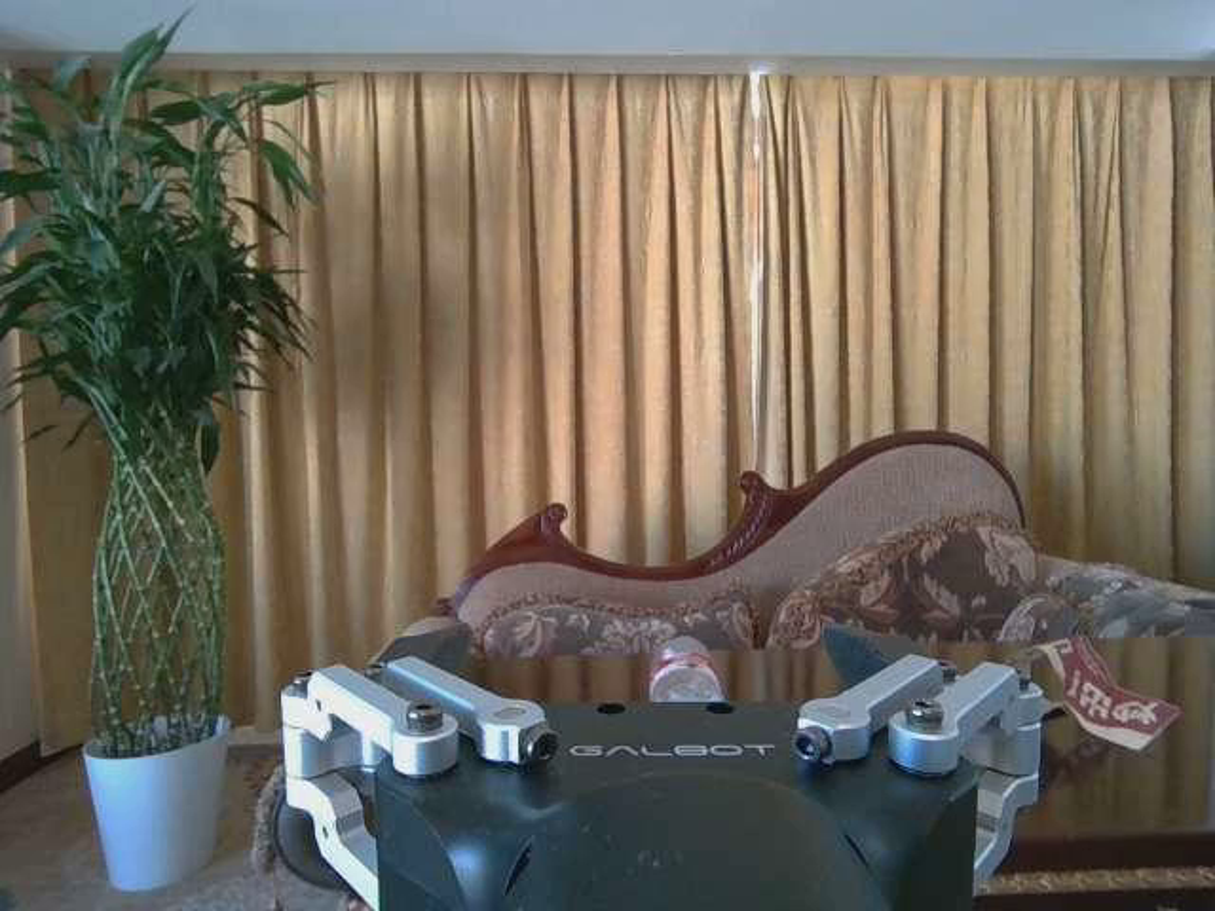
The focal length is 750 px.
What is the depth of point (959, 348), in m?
2.74
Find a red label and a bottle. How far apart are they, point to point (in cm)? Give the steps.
Red label: at (1121, 716), depth ≈ 67.3 cm
Bottle: at (680, 672), depth ≈ 69.4 cm
Difference across the image ≈ 40.0 cm
Depth difference = 69.4 - 67.3 = 2.1 cm
Distance = √(difference across the image² + depth difference²) = √(40.0² + 2.1²) = 40.1 cm
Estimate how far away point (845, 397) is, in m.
2.75
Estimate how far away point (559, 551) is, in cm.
211.6
